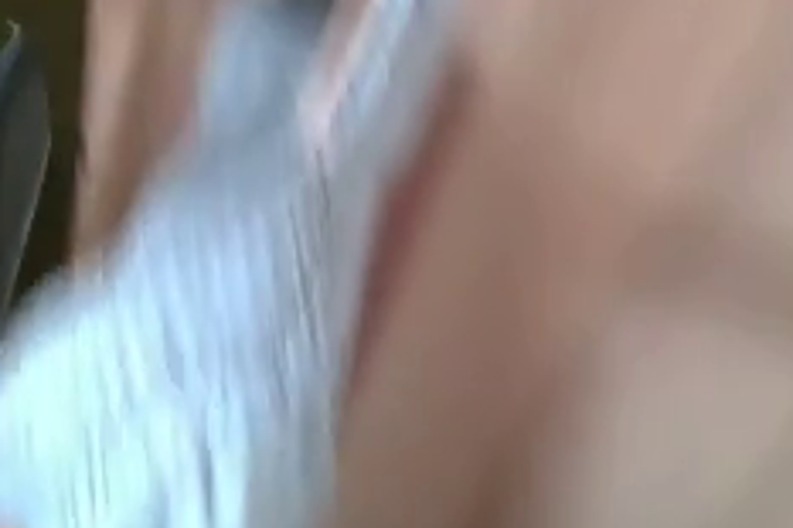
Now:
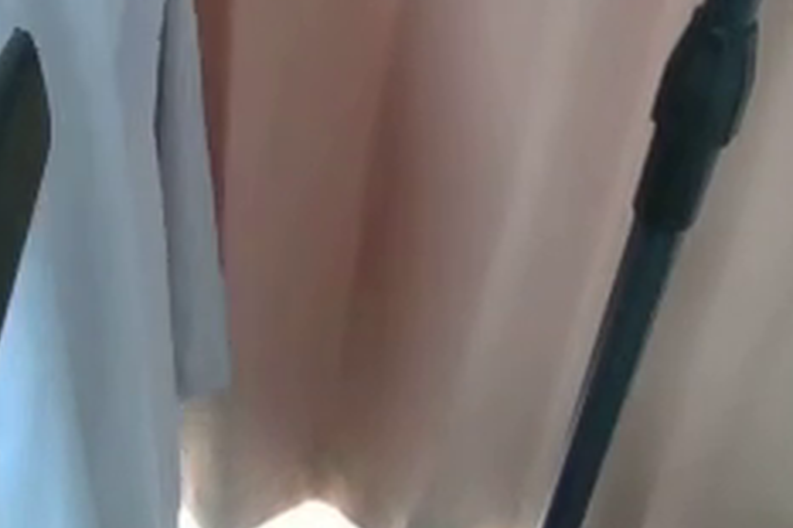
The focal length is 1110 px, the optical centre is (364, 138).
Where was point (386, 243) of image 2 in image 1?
out of view
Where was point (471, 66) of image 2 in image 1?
[592, 489]
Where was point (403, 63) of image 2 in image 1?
[524, 463]
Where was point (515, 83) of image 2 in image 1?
[633, 518]
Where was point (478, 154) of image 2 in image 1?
out of view
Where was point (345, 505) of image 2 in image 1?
out of view
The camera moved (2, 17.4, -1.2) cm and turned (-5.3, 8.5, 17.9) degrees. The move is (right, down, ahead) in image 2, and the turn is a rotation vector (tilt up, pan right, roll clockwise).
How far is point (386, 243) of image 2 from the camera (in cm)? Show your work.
Match in image 1: out of view, so can't triangulate
Depth ≈ 88.2 cm
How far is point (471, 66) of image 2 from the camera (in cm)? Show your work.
Match in image 1: (592, 489)
Lens distortion: small
Corrected for the turn = (592, 489) rotated by (5.3, -8.5, -17.9) degrees = (500, 316)
Shift in y = 316 - 66 = 250 px
Pixels from centre = 316 - 138 = 178 px
Depth = (focal length × move down - pixels from centre × move ahead) / shift = (1110 × 17.4 - 178 × (-1.2)) / 250 = (19314 - (-213.6)) / 250 = 19527.6 / 250 = 78.1 cm
